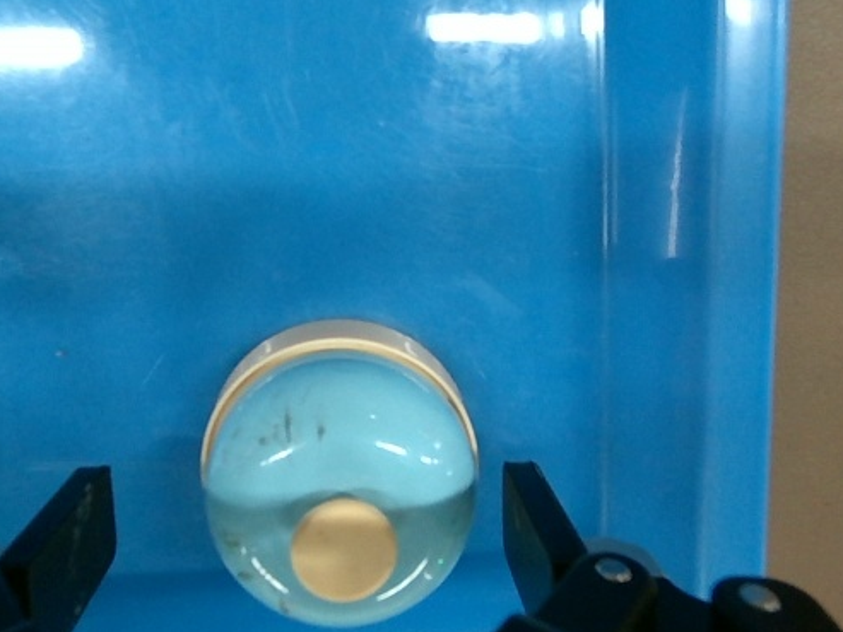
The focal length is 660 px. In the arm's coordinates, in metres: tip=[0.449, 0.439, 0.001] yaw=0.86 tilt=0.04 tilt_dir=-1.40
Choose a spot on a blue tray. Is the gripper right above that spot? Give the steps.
Blue tray: at (170, 94)
Where the gripper would land: (307, 475)
Gap right in the picture ≈ -0.030 m
Gap up in the picture ≈ 0.093 m
Picture right, in the arm's axes = (cos(yaw), sin(yaw)) = (cos(0.86), sin(0.86)) = (0.652, 0.758)
Picture up, in the arm's axes = (-sin(yaw), cos(yaw)) = (-0.758, 0.652)
Move = gap right × picture right + gap up × picture up = -0.030 × (0.652, 0.758) + 0.093 × (-0.758, 0.652) = (-0.090, 0.038) m
New position = tip + move = (0.449, 0.439) + (-0.090, 0.038) = (0.359, 0.477) m
Distance to move = √((-0.090)² + 0.038²) = 0.098 m
Lined up (within 0.02 m)? 0.098 ≥ 0.02, so no
